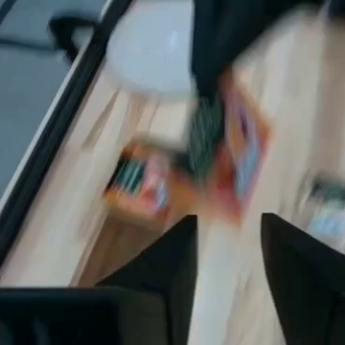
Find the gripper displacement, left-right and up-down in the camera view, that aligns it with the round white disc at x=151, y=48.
8.7 cm left and 7.6 cm up.

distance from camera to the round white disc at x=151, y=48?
Approximately 45.8 cm.

